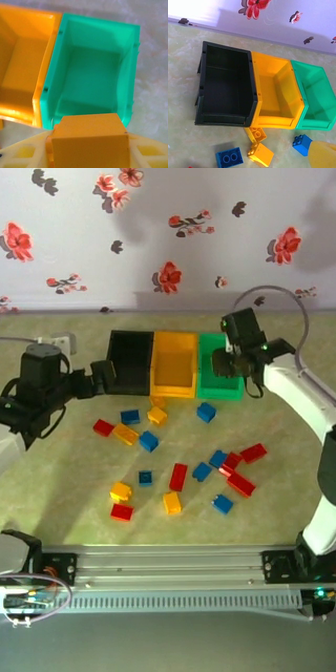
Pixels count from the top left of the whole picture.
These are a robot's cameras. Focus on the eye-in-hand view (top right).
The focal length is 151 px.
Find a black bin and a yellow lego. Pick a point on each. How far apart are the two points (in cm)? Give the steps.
Black bin: pixel (225, 119), depth ≈ 31.2 cm
Yellow lego: pixel (256, 134), depth ≈ 33.7 cm
Gap across the image ≈ 7.7 cm
Depth gap = 33.7 - 31.2 = 2.5 cm
Distance = √(gap across the image² + depth gap²) = √(7.7² + 2.5²) = 8.1 cm
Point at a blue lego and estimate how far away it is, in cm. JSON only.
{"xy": [229, 158], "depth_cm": 29.4}
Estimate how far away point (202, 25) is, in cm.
49.4
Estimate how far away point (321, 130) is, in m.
0.434
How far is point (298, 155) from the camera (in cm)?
37.2
